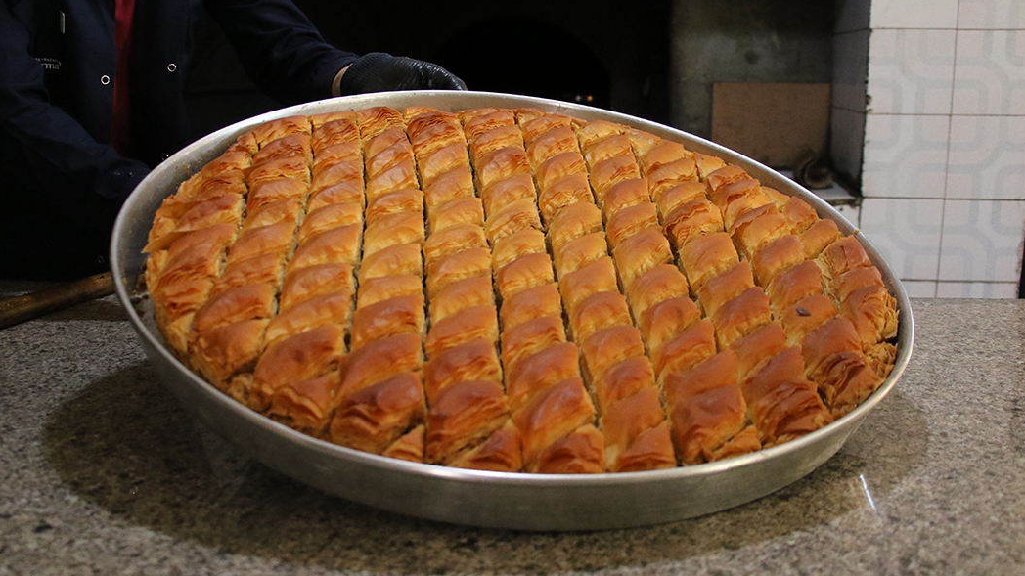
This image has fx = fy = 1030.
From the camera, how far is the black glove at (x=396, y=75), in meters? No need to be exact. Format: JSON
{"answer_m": 1.2}
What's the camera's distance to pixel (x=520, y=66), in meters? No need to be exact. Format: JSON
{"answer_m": 2.8}
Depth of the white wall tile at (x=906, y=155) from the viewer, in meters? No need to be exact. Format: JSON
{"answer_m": 2.0}
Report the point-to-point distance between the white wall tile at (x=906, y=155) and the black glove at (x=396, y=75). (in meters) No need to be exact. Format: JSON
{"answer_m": 1.3}
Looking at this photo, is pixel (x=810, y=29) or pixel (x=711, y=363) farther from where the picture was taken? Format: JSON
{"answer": "pixel (x=810, y=29)"}
